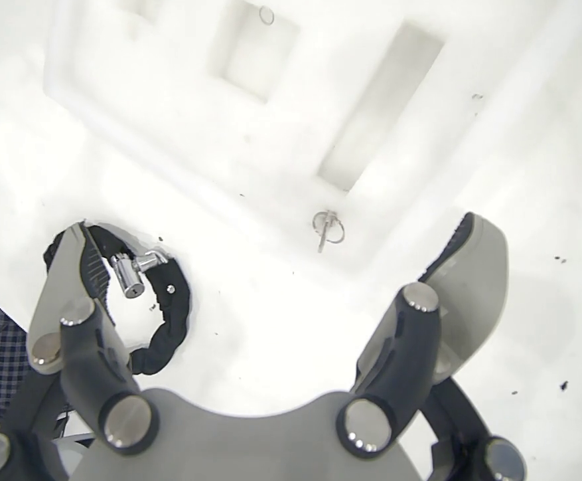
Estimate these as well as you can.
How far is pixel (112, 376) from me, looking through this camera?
It's about 6.9 centimeters away.
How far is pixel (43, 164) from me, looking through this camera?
It's about 31.5 centimeters away.
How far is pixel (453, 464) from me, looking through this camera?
It's about 8.0 centimeters away.
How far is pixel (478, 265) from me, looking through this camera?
It's about 9.2 centimeters away.
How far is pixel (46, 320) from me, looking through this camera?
It's about 8.5 centimeters away.
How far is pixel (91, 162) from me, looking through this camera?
It's about 29.1 centimeters away.
